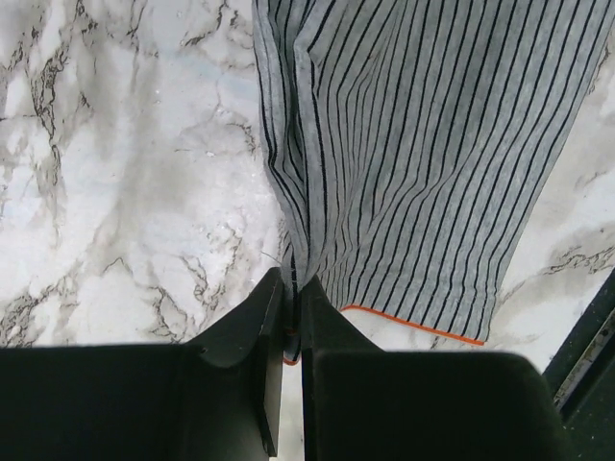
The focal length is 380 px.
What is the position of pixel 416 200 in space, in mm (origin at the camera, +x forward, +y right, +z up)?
(185, 52, 17)

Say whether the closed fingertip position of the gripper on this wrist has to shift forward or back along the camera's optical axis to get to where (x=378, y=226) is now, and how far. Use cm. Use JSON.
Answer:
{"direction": "forward", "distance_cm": 3.9}

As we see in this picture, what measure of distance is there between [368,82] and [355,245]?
0.076 meters

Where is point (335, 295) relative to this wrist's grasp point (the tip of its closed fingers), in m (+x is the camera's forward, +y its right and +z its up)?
(0.046, 0.020, -0.012)

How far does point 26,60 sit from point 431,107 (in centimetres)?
19.7

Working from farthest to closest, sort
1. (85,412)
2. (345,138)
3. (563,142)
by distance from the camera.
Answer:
(563,142)
(345,138)
(85,412)

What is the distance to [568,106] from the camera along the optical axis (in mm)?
175

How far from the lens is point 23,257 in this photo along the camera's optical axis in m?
0.212

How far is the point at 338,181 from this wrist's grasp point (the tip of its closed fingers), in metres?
0.045

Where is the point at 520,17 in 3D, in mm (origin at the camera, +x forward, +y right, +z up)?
(161, 91, 94)

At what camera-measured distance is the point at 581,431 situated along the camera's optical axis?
0.228 m

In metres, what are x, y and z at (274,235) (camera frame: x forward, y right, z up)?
(0.201, -0.019, 0.000)

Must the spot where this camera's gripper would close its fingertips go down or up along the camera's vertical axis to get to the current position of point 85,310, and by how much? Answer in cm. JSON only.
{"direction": "down", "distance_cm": 2.6}

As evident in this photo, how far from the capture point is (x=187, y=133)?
0.189 meters

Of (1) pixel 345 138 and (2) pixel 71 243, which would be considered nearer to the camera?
(1) pixel 345 138

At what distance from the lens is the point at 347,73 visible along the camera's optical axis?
0.154 m

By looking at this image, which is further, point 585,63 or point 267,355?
point 585,63

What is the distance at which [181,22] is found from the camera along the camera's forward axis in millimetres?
175

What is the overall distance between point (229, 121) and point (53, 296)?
0.147 meters

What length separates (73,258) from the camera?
8.28 inches

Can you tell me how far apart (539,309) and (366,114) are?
14.5 cm

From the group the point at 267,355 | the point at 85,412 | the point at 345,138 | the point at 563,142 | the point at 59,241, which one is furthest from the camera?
the point at 59,241

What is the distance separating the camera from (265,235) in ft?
0.661

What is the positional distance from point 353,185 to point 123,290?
5.65 inches

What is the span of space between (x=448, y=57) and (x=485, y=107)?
0.028 meters

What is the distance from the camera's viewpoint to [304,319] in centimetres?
9.4

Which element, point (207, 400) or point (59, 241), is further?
point (59, 241)
